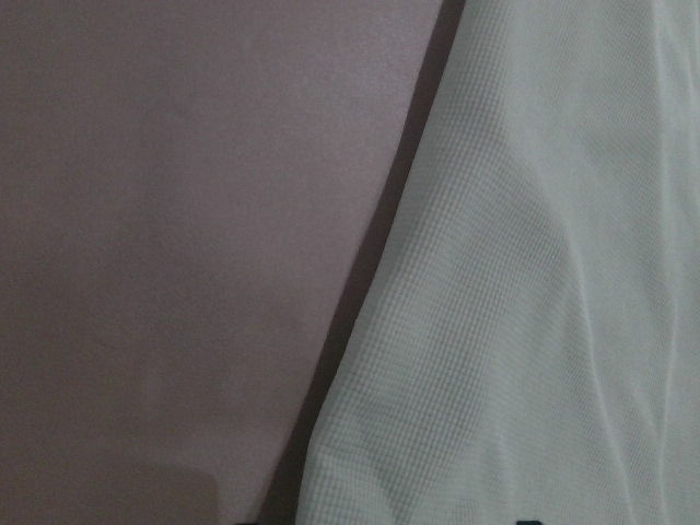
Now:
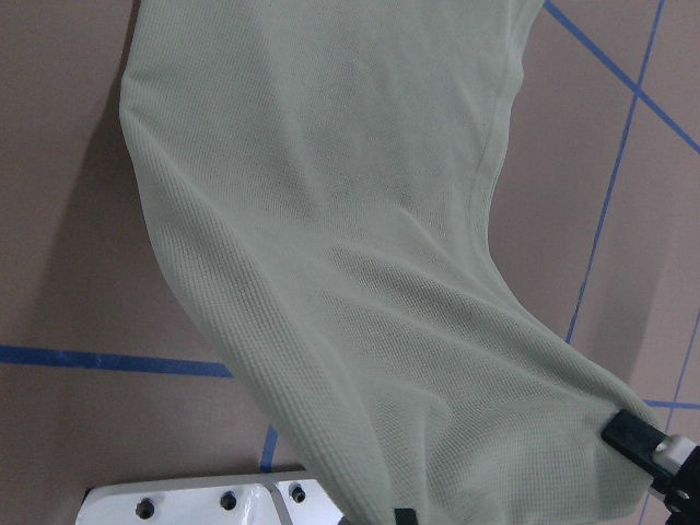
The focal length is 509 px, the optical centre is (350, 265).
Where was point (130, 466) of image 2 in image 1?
out of view
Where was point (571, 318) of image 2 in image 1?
out of view
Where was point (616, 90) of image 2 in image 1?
out of view
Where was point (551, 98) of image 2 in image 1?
out of view
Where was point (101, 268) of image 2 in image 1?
out of view
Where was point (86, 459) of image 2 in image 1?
out of view
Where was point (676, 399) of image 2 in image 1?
out of view
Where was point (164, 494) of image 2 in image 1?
out of view
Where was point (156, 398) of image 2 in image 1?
out of view
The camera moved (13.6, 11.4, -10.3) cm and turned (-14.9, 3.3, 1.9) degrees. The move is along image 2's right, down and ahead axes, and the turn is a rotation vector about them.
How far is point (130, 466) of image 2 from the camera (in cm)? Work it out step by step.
Same point in image 1: out of view, so can't triangulate
Estimated depth ≈ 33.6 cm
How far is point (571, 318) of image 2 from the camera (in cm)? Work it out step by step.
Same point in image 1: out of view, so can't triangulate
Estimated depth ≈ 63.7 cm
